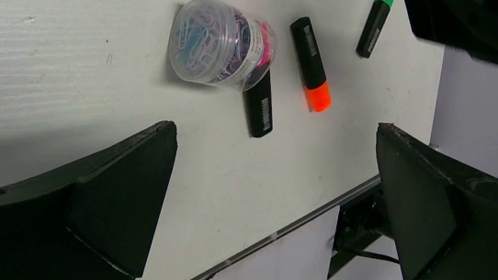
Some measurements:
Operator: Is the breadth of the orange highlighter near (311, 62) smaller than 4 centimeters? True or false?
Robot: true
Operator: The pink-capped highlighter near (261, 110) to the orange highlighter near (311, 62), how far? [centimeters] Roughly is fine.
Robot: 8 centimeters
